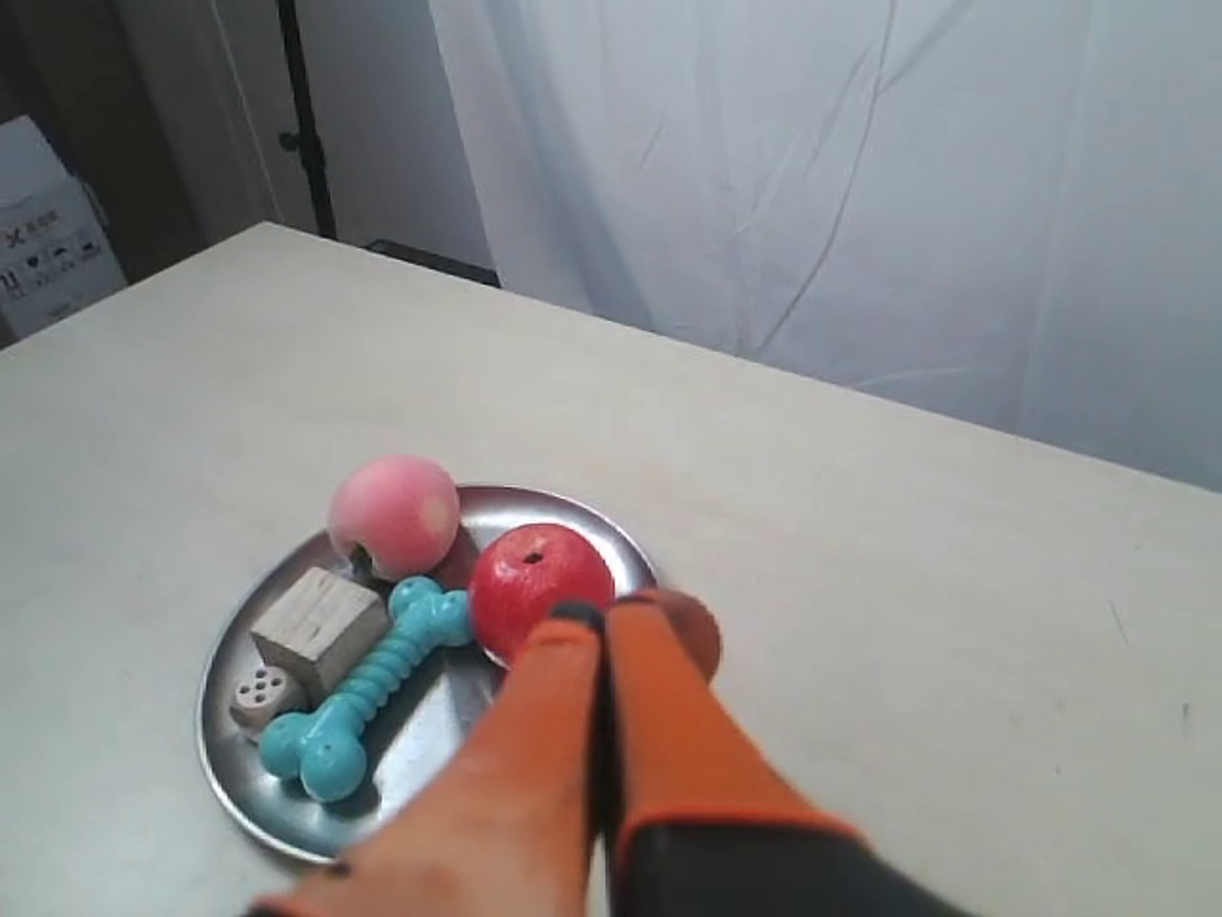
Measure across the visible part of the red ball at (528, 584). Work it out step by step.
Real span ≈ 7.4 cm
Edge pixels: (472, 618), (594, 546)
Span in the image = √((594 − 472)² + (618 − 546)²) = 142 px
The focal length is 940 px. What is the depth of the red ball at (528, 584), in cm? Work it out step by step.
Distance = focal length × real span / span in the image = 940 × 7.4 / 142 = 49.0 cm
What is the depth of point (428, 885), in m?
0.061
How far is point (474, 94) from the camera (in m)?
0.968
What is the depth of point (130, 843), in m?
0.462
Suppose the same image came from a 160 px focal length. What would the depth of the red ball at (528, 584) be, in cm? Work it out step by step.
Distance = focal length × real span / span in the image = 160 × 7.4 / 142 = 8.3 cm
